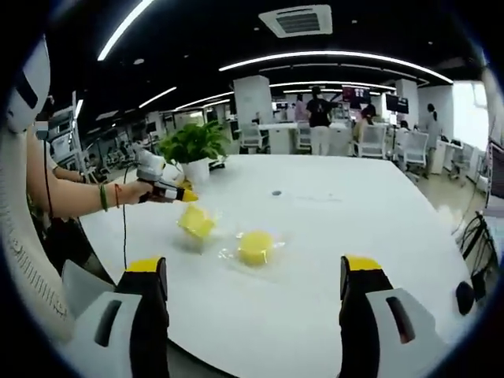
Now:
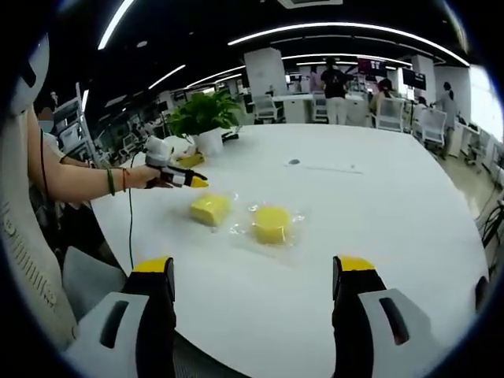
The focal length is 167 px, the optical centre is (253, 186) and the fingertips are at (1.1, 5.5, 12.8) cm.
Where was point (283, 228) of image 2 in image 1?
[265, 252]
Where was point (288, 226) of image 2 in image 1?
[271, 251]
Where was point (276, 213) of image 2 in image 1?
[259, 237]
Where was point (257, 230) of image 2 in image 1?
[244, 254]
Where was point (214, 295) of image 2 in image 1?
[205, 309]
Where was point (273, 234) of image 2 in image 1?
[258, 257]
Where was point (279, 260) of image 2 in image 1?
[266, 280]
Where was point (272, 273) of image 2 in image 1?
[258, 291]
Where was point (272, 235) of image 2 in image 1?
[258, 259]
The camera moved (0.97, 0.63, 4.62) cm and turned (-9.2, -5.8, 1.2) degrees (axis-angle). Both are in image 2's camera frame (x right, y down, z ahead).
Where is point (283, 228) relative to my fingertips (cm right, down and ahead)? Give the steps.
In image 1: (265, 252)
Lens distortion: small
Without the rotation = (265, 252) rotated by (9.2, 5.8, -1.2) degrees = (282, 223)
Parallax in y = 223 - 228 = -5 px, too small to triangulate
Estimated depth: about 30.7 cm
Right of the camera: about 5.7 cm
Down from the camera: about 8.1 cm
Offset = (right, down, depth) - fingertips = (5.7, 8.1, 30.7) - (1.1, 5.5, 12.8) = (4.6, 2.6, 17.9) cm
Would the fingertips close on that exact spot? no
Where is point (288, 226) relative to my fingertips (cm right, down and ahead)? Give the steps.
In image 1: (271, 251)
Lens distortion: small
Without the rotation = (271, 251) rotated by (9.2, 5.8, -1.2) degrees = (288, 222)
Parallax in y = 222 - 226 = -4 px, too small to triangulate
Estimated depth: about 31.5 cm
Right of the camera: about 6.9 cm
Down from the camera: about 7.9 cm
Offset = (right, down, depth) - fingertips = (6.9, 7.9, 31.5) - (1.1, 5.5, 12.8) = (5.8, 2.4, 18.7) cm
Would the fingertips close on that exact spot? no
